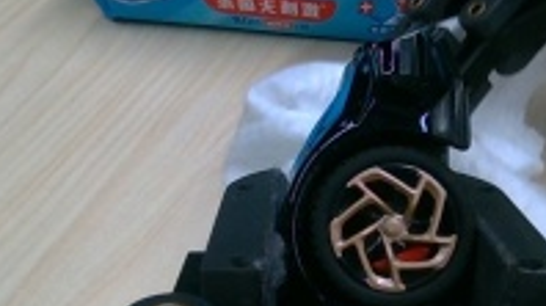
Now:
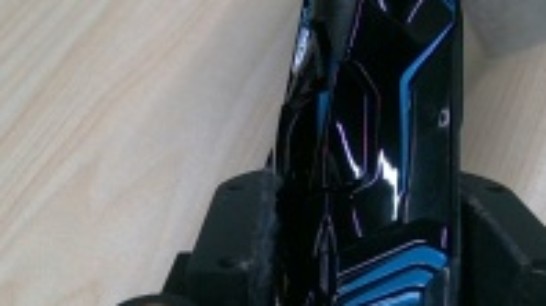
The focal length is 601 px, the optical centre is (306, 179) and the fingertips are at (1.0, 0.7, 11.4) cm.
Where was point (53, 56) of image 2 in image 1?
[27, 262]
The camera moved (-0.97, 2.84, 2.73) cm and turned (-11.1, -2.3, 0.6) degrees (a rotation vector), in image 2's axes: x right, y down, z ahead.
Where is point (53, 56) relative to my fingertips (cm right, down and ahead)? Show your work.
In image 1: (27, 262)
Lens distortion: small
Corrected for the turn = (27, 262) rotated by (11.1, 2.3, -0.6) degrees = (58, 147)
Disparity in y = 147 - 56 = 91 px
Pixels from centre = 147 - 179 = -32 px
Depth = (focal length * move down - pixels from centre * move ahead) / disparity = (601 * 2.84 - (-32) * 2.73) / 91 = (1706.84 - (-87.36)) / 91 = 1794.2 / 91 = 19.7 cm
Right of the camera = (x - centre x) * depth / focal length = (53 - 306) * 19.7 / 601 = -8.3 cm
Down from the camera = (y - centre y) * depth / focal length = (56 - 179) * 19.7 / 601 = -4.0 cm
From the fingertips = (right, down, depth) - fingertips = (-8.3, -4.0, 19.7) - (1.0, 0.7, 11.4) = (-9.3, -4.7, 8.3) cm
Would closing now pinch that exact spot? no
